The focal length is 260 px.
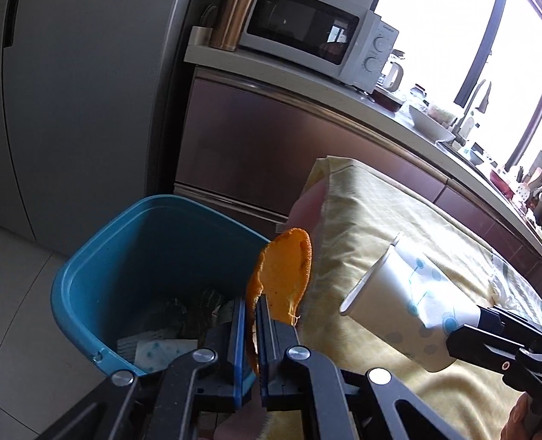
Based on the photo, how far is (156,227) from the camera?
0.942 ft

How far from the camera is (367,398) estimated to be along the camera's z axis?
0.198 ft

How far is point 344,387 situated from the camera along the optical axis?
0.224ft

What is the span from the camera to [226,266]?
30.7 centimetres

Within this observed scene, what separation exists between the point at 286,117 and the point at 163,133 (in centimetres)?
28.4

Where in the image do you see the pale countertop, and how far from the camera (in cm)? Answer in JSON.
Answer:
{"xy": [395, 119], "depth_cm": 56.1}

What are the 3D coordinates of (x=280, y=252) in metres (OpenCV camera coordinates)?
(0.005, 0.016, 0.135)

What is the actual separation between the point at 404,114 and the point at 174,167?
2.558 ft

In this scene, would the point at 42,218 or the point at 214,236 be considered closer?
the point at 214,236

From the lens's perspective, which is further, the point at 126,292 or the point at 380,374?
the point at 126,292

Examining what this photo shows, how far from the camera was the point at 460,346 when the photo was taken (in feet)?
0.33

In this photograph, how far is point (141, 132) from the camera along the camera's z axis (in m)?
0.48

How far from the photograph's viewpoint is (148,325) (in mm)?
327

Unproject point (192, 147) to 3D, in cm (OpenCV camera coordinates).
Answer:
(-18.9, -18.0, 60.7)

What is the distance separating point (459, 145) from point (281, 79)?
3.408 ft

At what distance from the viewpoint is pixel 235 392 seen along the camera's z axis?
0.212ft

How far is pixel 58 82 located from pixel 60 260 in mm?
708

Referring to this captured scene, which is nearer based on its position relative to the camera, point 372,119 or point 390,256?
point 390,256
